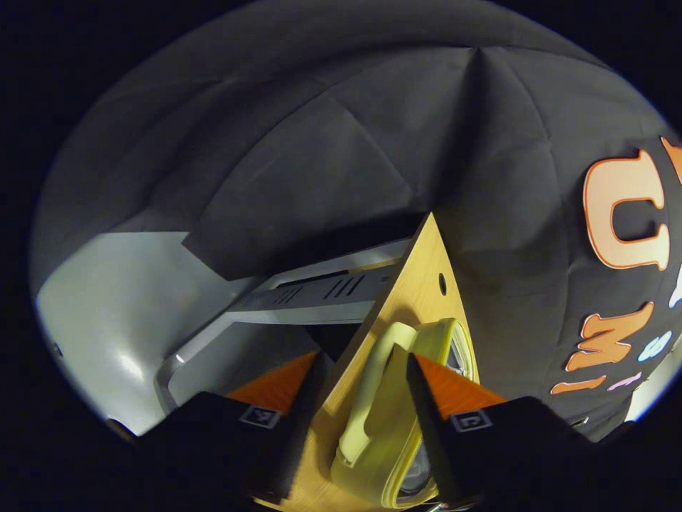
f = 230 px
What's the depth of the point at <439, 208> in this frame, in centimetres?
54.2 cm
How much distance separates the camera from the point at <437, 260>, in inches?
19.0 in
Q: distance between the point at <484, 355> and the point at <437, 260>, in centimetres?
42.9 cm
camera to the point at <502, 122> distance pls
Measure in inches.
11.6 in
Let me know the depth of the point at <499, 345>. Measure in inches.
20.1 in
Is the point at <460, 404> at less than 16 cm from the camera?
yes
